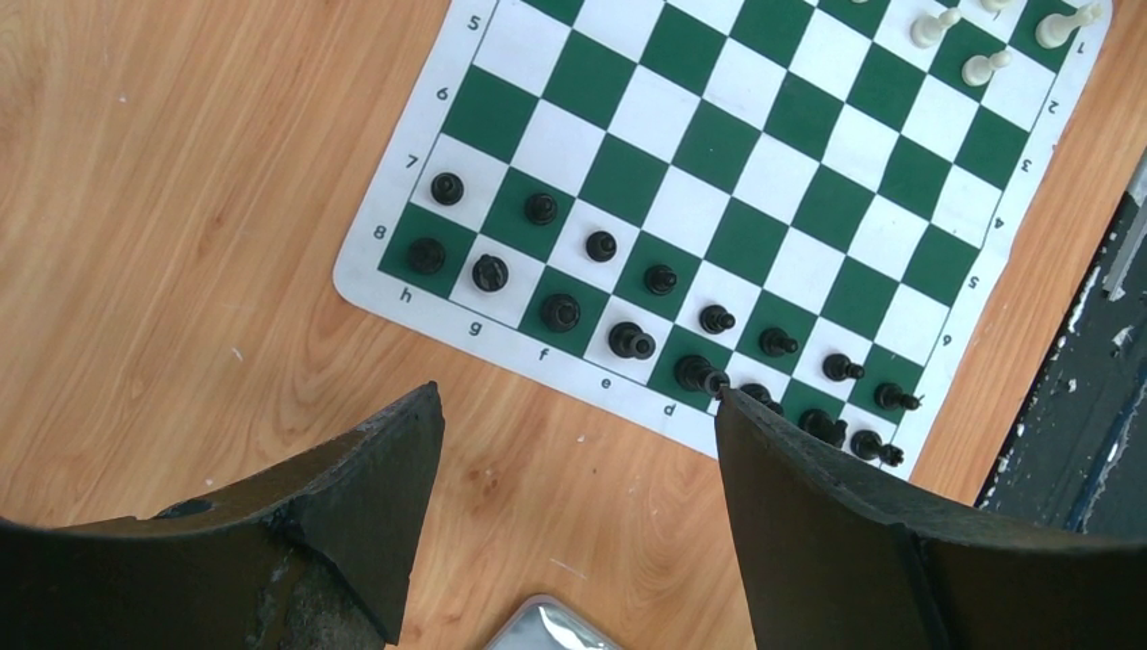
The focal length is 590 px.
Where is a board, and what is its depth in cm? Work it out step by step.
Position in the image: (786, 156)
Opposite edges: (441, 32), (1002, 269)
Size in the image = sqrt((1002 - 441)^2 + (269 - 32)^2) = 609 px
Real size: about 33.5 cm
Depth = focal length * real size / size in the image = 590 * 33.5 / 609 = 32.5 cm
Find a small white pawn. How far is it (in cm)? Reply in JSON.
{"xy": [981, 67], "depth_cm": 32.0}
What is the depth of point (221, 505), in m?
0.075
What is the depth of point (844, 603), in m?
0.079
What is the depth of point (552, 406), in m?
0.306
